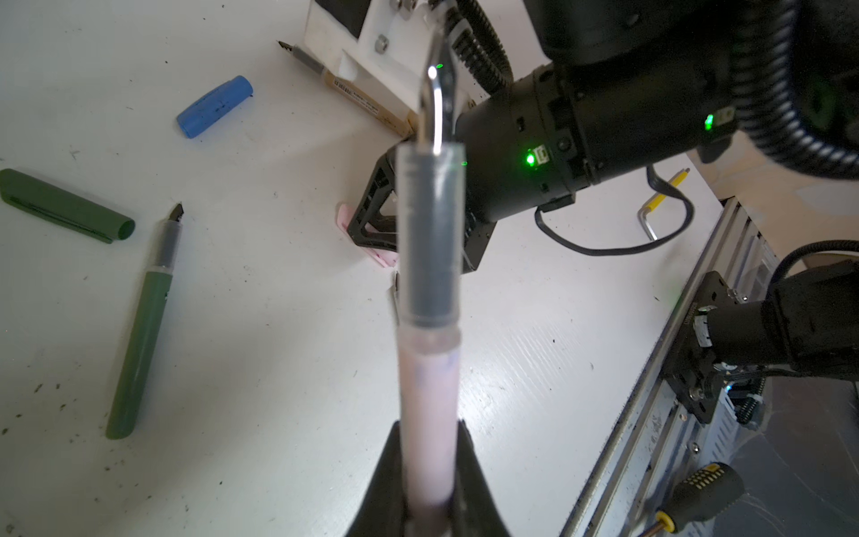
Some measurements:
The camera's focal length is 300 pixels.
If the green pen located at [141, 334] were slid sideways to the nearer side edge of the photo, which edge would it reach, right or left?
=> left
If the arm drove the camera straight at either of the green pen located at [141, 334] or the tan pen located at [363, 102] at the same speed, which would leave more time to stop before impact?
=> the tan pen
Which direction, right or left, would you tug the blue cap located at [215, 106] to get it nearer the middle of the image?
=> right
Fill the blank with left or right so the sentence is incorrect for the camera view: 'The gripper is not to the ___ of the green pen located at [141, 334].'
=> right
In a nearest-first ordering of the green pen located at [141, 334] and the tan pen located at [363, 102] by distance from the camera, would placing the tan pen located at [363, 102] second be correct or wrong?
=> correct
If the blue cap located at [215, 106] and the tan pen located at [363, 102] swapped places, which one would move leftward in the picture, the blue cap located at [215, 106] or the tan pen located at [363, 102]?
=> the tan pen
